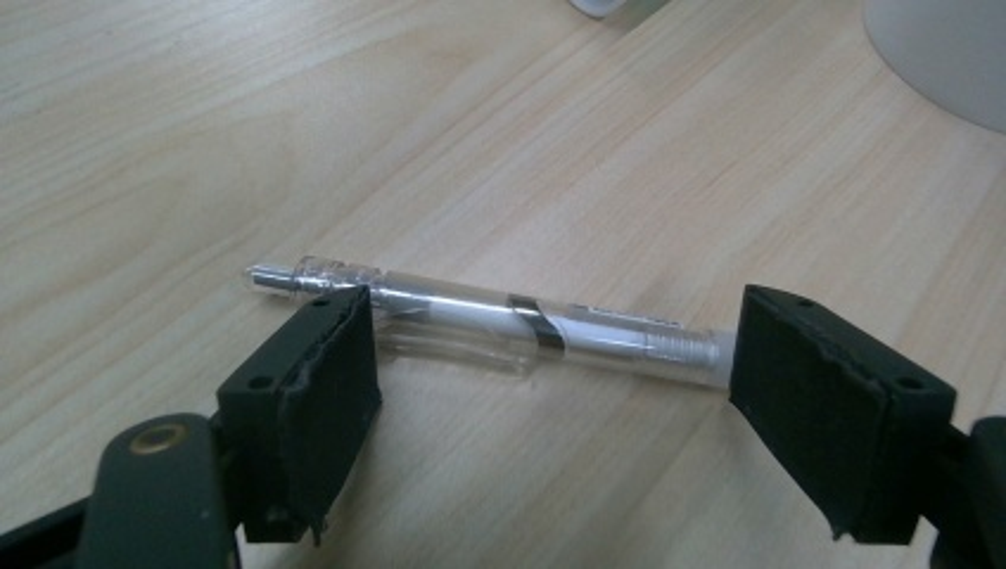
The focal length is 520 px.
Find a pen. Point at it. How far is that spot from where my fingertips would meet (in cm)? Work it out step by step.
Where the fingertips would meet: pixel (547, 318), depth ≈ 11.4 cm
Pen: pixel (451, 321), depth ≈ 10.2 cm
Forward = object depth − fingertip depth = 10.2 − 11.4 = -1.2 cm
Right of the fingertips ≈ -2.0 cm
Down from the fingertips ≈ 0.0 cm
Distance = √(forward² + right² + down²) = √((-1.2)² + (-2.0)² + 0.0²) = 2.3 cm
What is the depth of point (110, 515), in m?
0.050
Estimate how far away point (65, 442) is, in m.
0.096
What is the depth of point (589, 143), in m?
0.140
